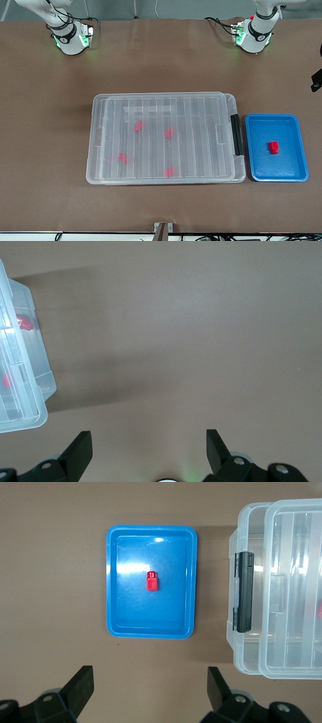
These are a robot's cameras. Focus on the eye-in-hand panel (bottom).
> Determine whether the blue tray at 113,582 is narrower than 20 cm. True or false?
false
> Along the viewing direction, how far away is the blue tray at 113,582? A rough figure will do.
About 0.59 m from the camera.
